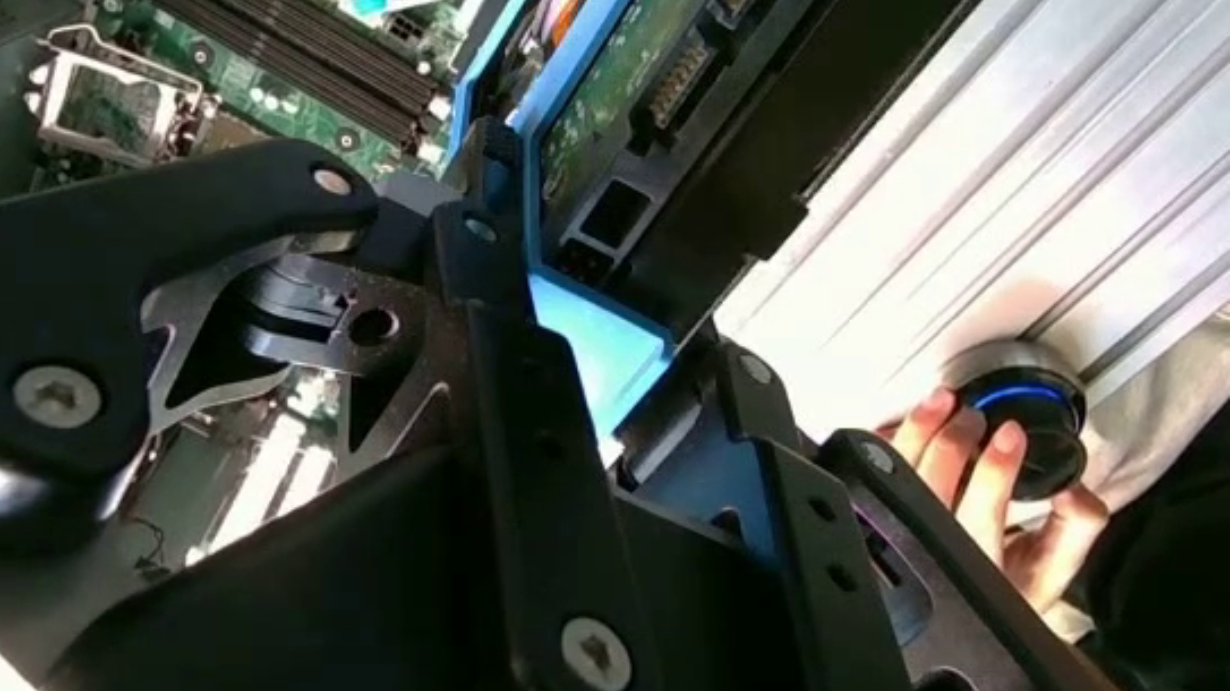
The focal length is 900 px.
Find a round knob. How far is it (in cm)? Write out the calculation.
Location: (1031, 402)
Opposite edges: (990, 341), (1072, 486)
Size in the image = √((1072 − 990)² + (486 − 341)²) = 167 px
Real size ≈ 7.6 cm
Distance from the camera = focal length × real size ÷ size in the image = 900 × 7.6 ÷ 167 = 41.0 cm
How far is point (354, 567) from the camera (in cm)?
7.0
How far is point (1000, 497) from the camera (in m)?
0.41
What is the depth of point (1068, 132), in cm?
39.0
